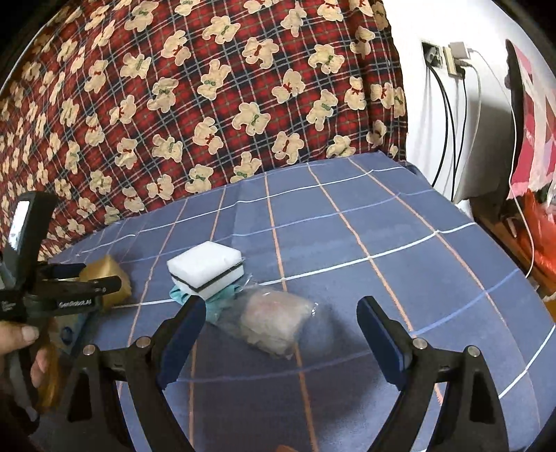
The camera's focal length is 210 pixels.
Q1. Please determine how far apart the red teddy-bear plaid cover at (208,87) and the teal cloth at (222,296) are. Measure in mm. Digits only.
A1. 378

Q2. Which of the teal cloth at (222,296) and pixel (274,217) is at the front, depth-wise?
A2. teal cloth at (222,296)

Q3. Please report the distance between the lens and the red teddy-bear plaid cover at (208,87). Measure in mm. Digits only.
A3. 316

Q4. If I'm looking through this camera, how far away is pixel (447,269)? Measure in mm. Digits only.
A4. 161

